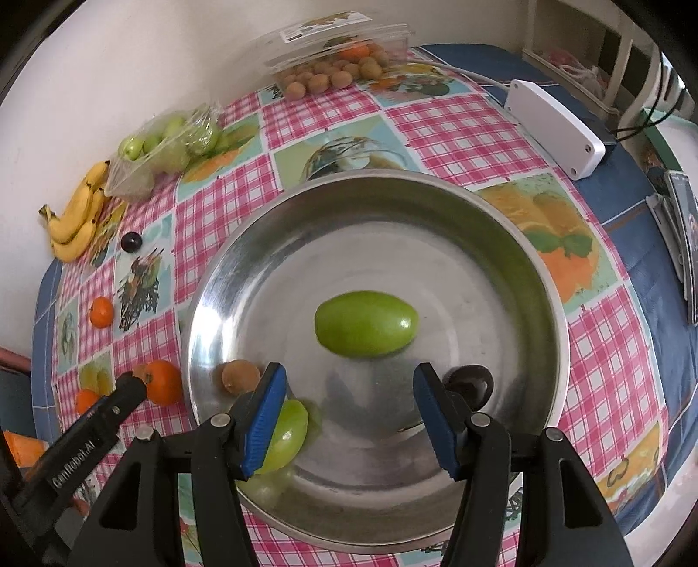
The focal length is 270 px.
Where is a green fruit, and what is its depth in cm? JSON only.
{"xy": [366, 324], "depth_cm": 13.8}
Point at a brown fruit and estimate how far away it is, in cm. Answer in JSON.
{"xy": [238, 377], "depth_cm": 15.2}
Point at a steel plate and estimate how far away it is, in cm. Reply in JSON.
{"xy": [227, 271], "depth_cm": 17.2}
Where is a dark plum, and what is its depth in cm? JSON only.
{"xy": [471, 384], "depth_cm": 12.8}
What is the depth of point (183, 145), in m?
0.23
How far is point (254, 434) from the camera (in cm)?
7.3
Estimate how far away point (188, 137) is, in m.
0.22
